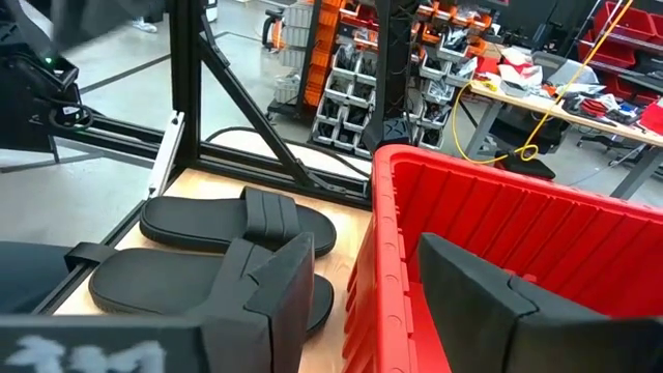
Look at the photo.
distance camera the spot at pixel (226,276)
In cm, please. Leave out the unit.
36
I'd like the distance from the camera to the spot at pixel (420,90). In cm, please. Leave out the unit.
212
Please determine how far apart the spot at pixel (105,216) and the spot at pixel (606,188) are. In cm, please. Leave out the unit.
372
